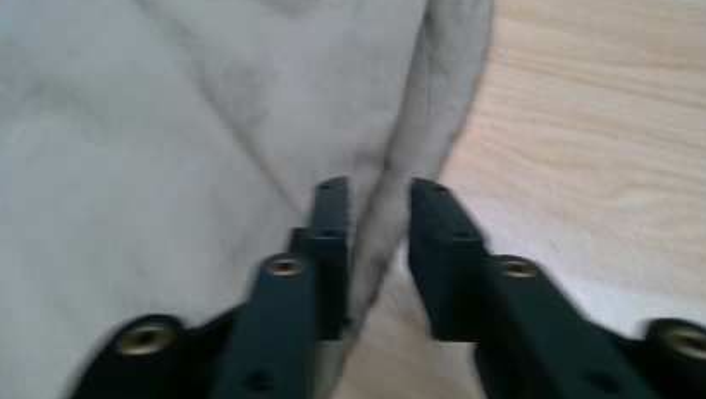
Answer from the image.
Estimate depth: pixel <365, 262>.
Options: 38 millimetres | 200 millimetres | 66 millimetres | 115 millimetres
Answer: 115 millimetres
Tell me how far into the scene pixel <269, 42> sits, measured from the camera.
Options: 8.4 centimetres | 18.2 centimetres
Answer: 18.2 centimetres
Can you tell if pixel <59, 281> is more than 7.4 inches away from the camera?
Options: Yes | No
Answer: No
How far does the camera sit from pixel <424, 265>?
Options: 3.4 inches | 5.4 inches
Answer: 3.4 inches
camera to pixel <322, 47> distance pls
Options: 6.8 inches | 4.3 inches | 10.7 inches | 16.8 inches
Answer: 6.8 inches
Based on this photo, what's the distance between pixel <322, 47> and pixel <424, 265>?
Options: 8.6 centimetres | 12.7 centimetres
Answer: 12.7 centimetres
